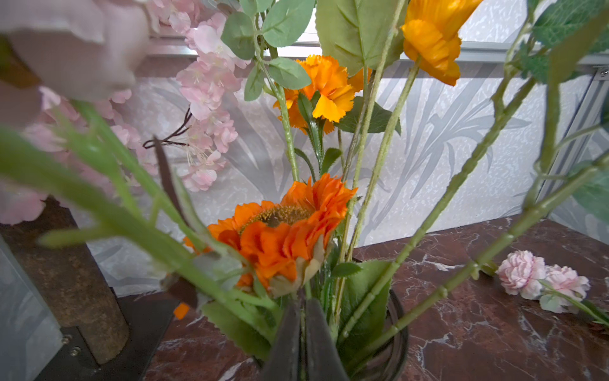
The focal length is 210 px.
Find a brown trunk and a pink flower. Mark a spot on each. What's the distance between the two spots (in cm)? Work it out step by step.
Brown trunk: at (64, 273), depth ≈ 24.1 cm
Pink flower: at (521, 270), depth ≈ 35.2 cm
Offset in the image plane ≈ 63.3 cm
Depth offset = 35.2 - 24.1 = 11.1 cm
Distance = sqrt(offset in the image plane^2 + depth offset^2) = sqrt(63.3^2 + 11.1^2) = 64.3 cm
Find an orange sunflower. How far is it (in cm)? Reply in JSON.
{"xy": [337, 88], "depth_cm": 17.6}
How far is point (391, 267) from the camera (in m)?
0.14
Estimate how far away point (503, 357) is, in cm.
30.2
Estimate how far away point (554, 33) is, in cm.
10.7
